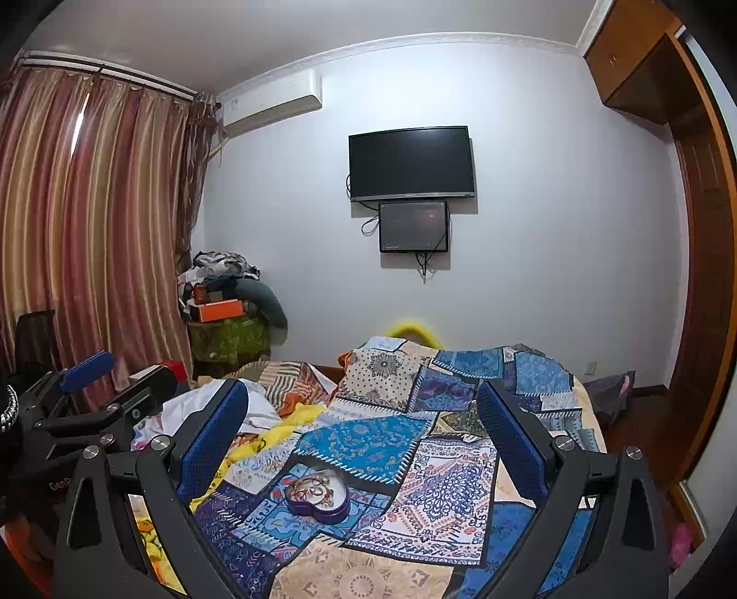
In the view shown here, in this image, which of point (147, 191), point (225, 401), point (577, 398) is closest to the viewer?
point (225, 401)

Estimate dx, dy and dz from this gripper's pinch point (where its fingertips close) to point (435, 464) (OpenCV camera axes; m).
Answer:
(0.140, 0.260, 0.329)

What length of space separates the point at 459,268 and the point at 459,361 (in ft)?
2.55

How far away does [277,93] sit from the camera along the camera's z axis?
157.8cm

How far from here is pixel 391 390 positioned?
0.81 m

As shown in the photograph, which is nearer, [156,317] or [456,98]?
[456,98]

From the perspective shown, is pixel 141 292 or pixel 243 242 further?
pixel 243 242

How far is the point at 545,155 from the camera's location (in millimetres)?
1263

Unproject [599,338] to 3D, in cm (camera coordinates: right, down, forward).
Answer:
(154.0, 21.7, 132.8)

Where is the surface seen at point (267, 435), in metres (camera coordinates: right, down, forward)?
(-0.230, 0.327, 0.636)

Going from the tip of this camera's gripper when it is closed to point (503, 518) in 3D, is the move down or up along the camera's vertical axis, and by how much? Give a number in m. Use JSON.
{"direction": "down", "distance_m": 0.250}

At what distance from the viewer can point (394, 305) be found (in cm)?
174.6

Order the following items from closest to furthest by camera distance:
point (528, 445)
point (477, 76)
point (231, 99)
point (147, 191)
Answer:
1. point (528, 445)
2. point (477, 76)
3. point (147, 191)
4. point (231, 99)

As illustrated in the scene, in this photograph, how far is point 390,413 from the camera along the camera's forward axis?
75.5 centimetres

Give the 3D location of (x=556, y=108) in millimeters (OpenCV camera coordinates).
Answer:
(1256, -1252, 1152)

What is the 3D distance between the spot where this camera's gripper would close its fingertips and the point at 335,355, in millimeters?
1844

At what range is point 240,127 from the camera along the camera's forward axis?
6.038 feet

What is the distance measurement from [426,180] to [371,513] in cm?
156.2

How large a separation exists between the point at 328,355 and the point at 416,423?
1365 millimetres

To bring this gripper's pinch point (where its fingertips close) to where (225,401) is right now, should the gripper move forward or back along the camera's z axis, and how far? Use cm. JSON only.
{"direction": "back", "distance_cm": 3.1}

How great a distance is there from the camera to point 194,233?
204.9cm

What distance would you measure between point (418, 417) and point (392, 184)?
1311 millimetres

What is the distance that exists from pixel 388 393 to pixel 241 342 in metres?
1.22

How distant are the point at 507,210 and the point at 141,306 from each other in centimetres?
235.3

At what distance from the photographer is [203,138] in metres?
1.84

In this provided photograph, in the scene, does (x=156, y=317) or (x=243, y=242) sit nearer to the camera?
(x=156, y=317)

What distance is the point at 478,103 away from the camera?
132.6cm
